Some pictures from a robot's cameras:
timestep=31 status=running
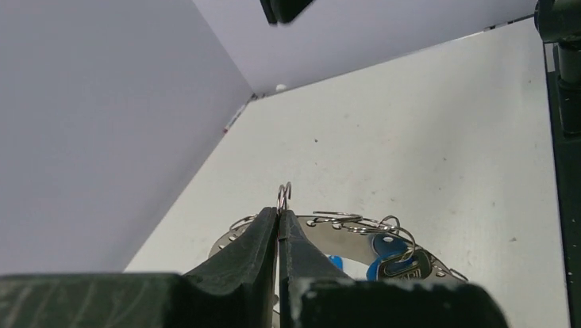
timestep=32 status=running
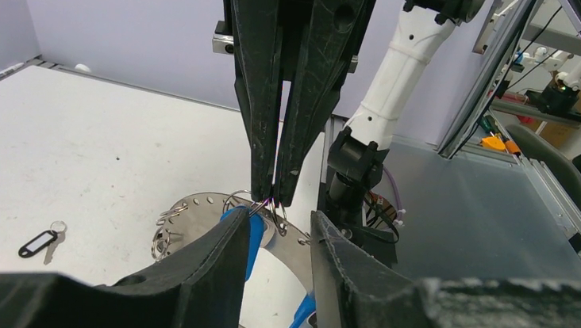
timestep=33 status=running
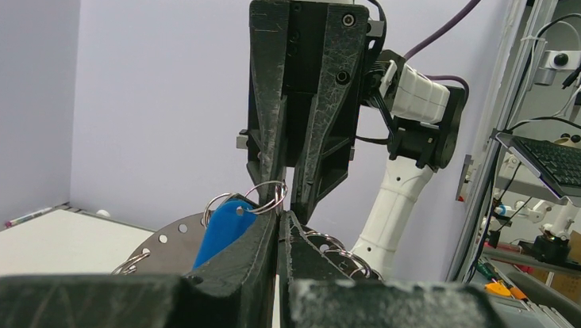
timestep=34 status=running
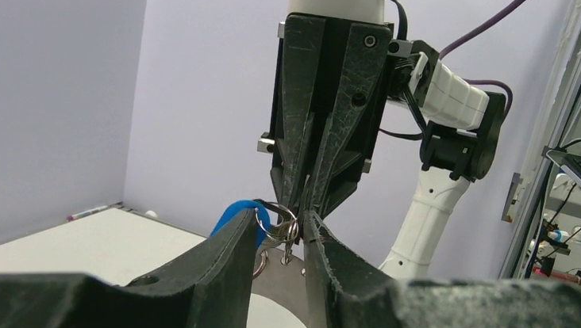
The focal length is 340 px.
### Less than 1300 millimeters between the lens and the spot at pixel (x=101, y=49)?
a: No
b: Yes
b: Yes

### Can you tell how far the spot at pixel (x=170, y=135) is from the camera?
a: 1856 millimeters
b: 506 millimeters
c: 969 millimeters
c: 969 millimeters

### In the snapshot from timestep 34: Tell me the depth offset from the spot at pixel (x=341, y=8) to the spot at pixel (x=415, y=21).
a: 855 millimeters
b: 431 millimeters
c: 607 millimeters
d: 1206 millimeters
c: 607 millimeters

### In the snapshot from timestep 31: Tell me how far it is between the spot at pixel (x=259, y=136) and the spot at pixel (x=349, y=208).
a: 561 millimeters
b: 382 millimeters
b: 382 millimeters

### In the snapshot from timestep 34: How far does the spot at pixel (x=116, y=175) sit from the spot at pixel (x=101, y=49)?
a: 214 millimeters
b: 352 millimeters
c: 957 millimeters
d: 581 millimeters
b: 352 millimeters

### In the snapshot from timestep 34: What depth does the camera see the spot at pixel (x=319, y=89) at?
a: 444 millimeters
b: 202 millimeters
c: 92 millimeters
b: 202 millimeters

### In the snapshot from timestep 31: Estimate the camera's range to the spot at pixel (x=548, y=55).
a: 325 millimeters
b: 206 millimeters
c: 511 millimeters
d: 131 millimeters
c: 511 millimeters

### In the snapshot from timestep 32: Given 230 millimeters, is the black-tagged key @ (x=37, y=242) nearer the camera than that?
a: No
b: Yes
a: No

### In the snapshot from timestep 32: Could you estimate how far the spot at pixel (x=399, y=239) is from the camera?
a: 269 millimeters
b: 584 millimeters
b: 584 millimeters

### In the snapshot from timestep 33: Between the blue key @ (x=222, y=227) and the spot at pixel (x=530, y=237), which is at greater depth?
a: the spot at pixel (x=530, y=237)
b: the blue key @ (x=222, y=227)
a: the spot at pixel (x=530, y=237)

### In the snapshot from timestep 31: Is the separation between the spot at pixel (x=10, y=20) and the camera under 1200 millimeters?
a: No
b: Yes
b: Yes

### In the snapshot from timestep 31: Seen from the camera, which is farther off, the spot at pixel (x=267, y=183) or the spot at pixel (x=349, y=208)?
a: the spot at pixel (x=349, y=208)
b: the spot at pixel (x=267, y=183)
b: the spot at pixel (x=267, y=183)

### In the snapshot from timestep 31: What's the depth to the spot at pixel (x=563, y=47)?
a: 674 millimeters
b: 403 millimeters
b: 403 millimeters

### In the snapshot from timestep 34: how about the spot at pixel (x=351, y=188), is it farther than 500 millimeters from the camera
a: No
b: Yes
a: No

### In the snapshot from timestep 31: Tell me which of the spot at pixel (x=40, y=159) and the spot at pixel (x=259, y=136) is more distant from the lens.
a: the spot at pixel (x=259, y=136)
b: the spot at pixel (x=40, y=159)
a: the spot at pixel (x=259, y=136)

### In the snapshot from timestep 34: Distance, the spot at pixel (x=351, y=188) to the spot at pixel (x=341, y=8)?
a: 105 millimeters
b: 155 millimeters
a: 105 millimeters

